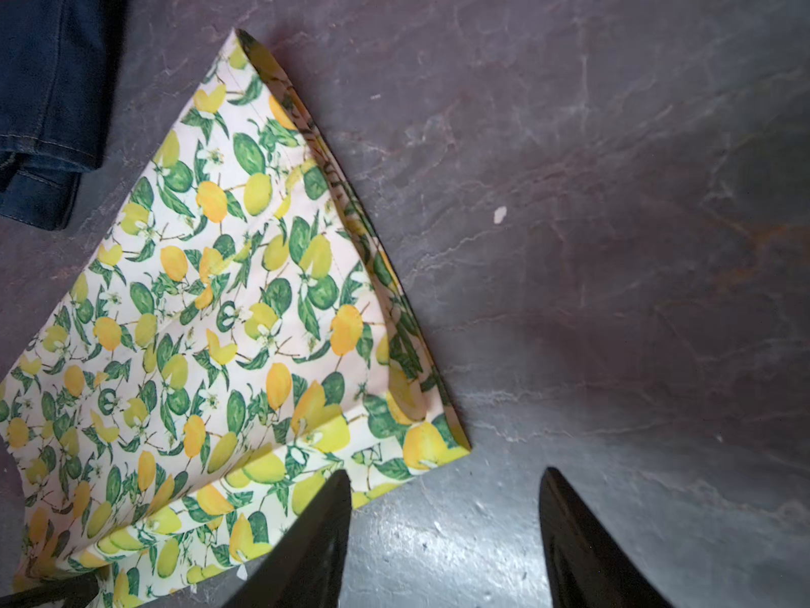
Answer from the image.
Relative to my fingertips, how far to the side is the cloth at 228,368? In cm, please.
12.4 cm to the left
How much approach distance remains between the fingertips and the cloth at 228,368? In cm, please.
10.5 cm
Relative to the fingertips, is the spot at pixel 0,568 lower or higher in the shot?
lower
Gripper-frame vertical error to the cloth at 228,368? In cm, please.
4.1 cm down
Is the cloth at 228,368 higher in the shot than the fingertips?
yes
